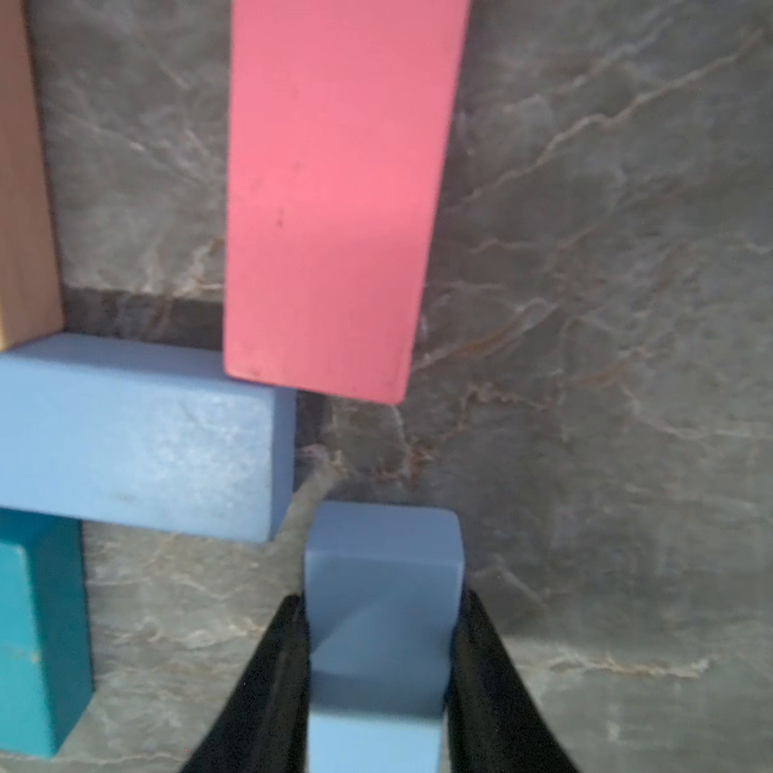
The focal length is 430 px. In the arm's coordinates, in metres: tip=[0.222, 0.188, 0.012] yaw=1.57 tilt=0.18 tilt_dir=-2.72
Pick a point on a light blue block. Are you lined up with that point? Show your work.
Light blue block: at (91, 428)
Going straight down, the gripper lands at: (372, 625)
Offset right in the picture ≈ -0.047 m
Offset up in the picture ≈ 0.048 m
Picture right, in the arm's axes = (cos(yaw), sin(yaw)) = (cos(1.57), sin(1.57)) = (0.001, 1.000)
Picture up, in the arm's axes = (-sin(yaw), cos(yaw)) = (-1.000, 0.001)
Move = offset right × picture right + offset up × picture up = -0.047 × (0.001, 1.000) + 0.048 × (-1.000, 0.001) = (-0.048, -0.047) m
New position = tip + move = (0.222, 0.188) + (-0.048, -0.047) = (0.174, 0.141) m
Length of the move = √((-0.048)² + (-0.047)²) = 0.067 m
Lined up (within 0.02 m)? 0.067 ≥ 0.02, so no
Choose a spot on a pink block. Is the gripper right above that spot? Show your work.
Pink block: at (344, 71)
Going straight down, the gripper lands at: (372, 625)
Offset right in the picture ≈ -0.003 m
Offset up in the picture ≈ 0.095 m
Picture right, in the arm's axes = (cos(yaw), sin(yaw)) = (cos(1.57), sin(1.57)) = (0.001, 1.000)
Picture up, in the arm's axes = (-sin(yaw), cos(yaw)) = (-1.000, 0.001)
Move = offset right × picture right + offset up × picture up = -0.003 × (0.001, 1.000) + 0.095 × (-1.000, 0.001) = (-0.095, -0.003) m
New position = tip + move = (0.222, 0.188) + (-0.095, -0.003) = (0.127, 0.185) m
Length of the move = √((-0.095)² + (-0.003)²) = 0.095 m
Lined up (within 0.02 m)? 0.095 ≥ 0.02, so no
